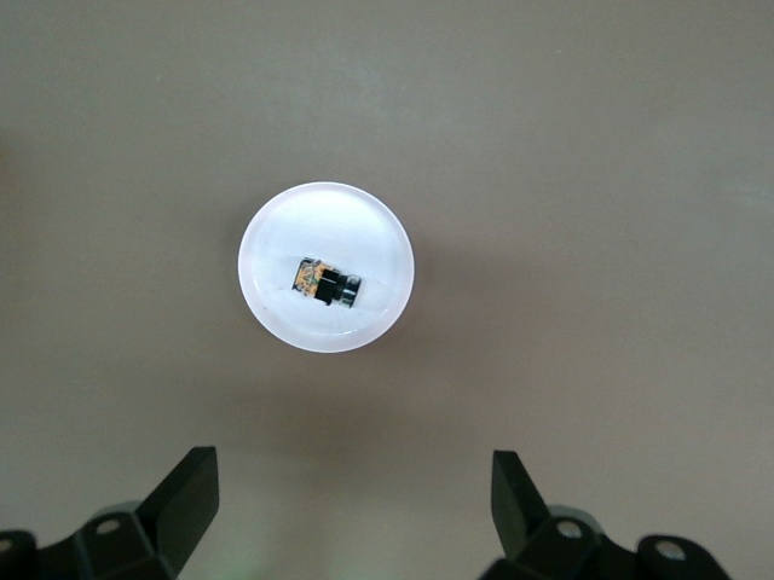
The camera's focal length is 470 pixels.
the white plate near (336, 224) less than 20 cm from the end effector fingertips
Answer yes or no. No
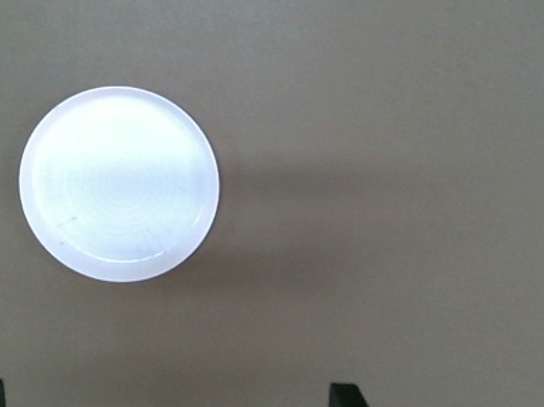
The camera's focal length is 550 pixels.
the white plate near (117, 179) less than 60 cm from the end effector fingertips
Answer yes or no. Yes
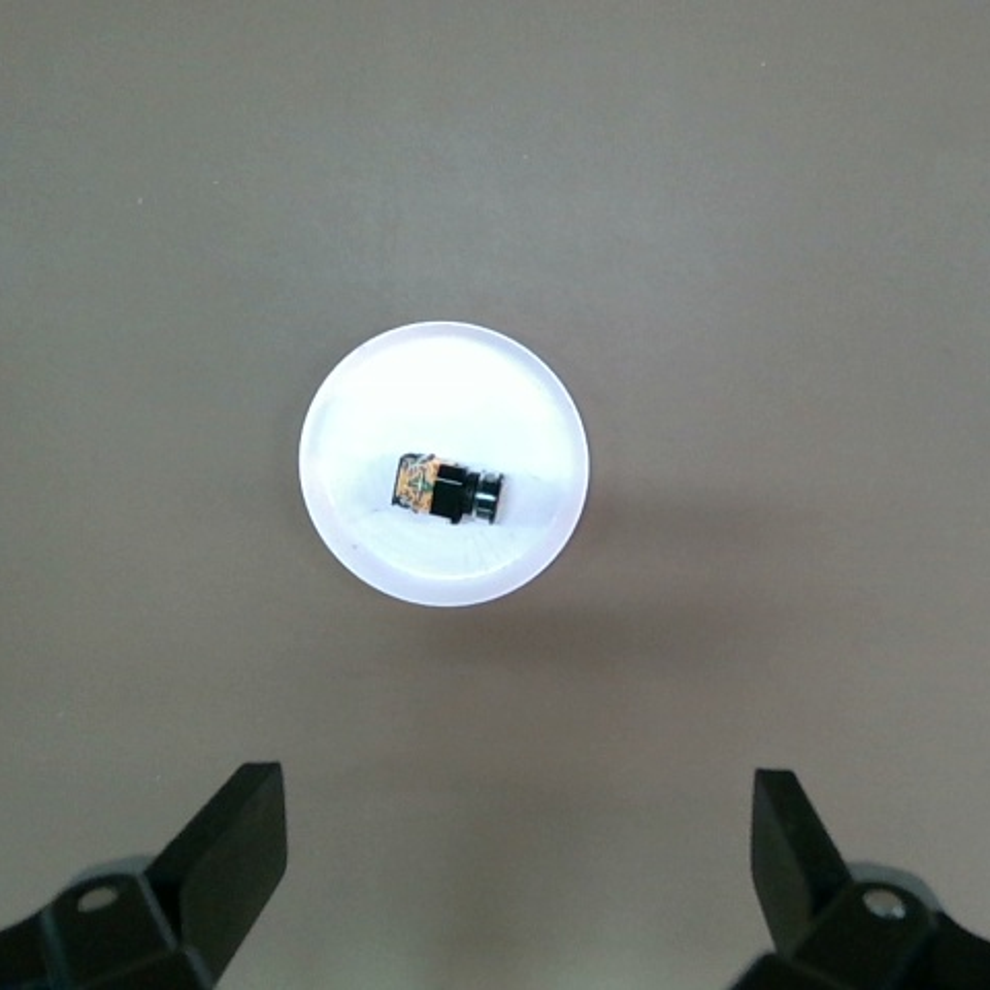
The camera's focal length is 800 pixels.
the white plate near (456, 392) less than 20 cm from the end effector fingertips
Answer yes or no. No
